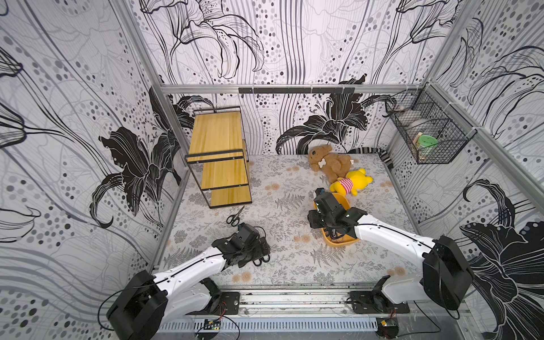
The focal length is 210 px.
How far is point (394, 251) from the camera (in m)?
0.510
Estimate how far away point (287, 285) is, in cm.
81.7
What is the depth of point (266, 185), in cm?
110.6
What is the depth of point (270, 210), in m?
1.009
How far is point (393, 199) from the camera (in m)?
1.042
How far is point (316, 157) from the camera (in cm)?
111.3
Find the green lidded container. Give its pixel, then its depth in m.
(425, 140), 0.809 m
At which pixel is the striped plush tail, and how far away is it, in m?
(385, 157), 1.233 m
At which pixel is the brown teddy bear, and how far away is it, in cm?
(335, 167), 103.4 cm
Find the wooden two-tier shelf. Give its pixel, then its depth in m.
(220, 167), 0.949 m
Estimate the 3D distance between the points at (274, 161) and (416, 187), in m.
0.741
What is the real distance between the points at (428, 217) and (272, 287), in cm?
75.8
